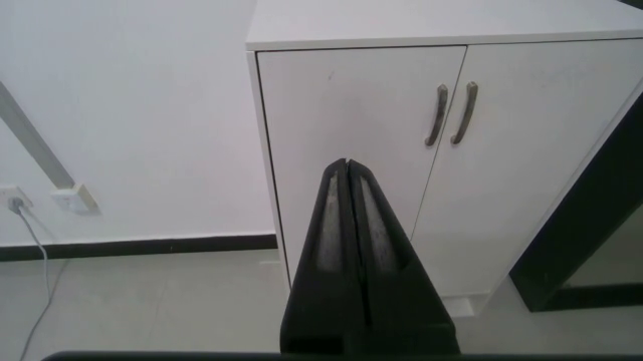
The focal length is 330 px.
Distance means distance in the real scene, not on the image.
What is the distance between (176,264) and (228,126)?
1.659 feet

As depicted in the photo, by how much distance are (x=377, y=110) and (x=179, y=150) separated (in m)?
0.525

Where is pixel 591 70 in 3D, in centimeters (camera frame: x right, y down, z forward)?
(32.3, -13.6, 38.9)

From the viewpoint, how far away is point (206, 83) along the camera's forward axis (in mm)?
645

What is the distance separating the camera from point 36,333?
33.29 inches

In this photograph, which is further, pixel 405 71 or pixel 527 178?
pixel 527 178

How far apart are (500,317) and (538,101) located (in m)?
0.686

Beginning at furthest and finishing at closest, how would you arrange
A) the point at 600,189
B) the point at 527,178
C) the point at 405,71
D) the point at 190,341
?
1. the point at 190,341
2. the point at 600,189
3. the point at 527,178
4. the point at 405,71

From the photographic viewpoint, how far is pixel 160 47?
0.596m

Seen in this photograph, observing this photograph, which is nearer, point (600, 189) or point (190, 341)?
point (600, 189)

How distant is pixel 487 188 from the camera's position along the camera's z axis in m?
0.522

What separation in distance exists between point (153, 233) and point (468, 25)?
0.929m

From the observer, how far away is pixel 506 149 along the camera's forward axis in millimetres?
469

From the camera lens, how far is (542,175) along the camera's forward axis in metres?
0.510

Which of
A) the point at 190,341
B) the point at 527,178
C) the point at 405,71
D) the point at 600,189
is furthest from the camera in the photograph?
the point at 190,341

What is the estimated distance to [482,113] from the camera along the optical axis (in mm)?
424

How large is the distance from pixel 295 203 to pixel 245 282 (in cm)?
53.4

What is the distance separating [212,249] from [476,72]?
0.866 metres

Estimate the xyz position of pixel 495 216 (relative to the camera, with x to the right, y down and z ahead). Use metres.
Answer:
(0.307, 0.055, 0.574)

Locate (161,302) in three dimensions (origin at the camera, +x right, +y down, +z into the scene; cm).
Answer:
(-43.8, 32.4, 90.2)

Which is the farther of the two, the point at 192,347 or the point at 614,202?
the point at 192,347

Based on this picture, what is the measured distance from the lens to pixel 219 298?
0.911m

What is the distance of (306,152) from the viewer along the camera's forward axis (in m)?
0.441
